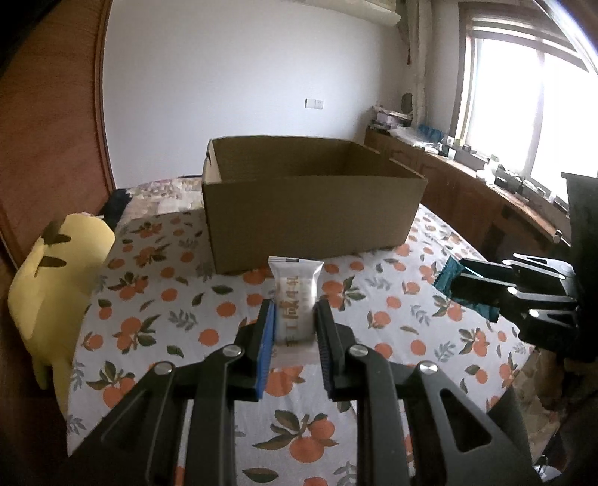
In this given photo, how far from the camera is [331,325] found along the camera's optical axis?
0.096 m

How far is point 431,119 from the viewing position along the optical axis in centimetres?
163.0

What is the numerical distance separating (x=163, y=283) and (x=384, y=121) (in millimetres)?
2232

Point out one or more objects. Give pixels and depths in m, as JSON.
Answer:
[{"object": "white snack packet", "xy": [295, 295], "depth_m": 0.121}, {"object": "cardboard box", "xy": [310, 201], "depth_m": 0.252}]

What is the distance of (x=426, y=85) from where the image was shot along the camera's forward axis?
1.503 meters

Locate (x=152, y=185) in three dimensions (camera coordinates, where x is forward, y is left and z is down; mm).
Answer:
(1024, 773, -335)

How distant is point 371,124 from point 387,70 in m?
0.663

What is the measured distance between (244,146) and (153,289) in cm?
30.5

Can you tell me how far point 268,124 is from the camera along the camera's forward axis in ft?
5.934

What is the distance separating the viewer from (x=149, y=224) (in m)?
0.356

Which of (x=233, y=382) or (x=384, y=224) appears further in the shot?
(x=384, y=224)

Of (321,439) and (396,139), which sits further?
(396,139)

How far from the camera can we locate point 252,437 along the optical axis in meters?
0.134

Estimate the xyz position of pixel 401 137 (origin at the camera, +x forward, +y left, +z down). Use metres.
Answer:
(1.643, -0.891, -0.941)

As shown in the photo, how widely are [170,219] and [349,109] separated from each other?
6.985 ft

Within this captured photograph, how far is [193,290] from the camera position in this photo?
0.835 ft

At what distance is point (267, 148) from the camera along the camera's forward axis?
1.382 ft

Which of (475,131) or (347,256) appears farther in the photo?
(475,131)
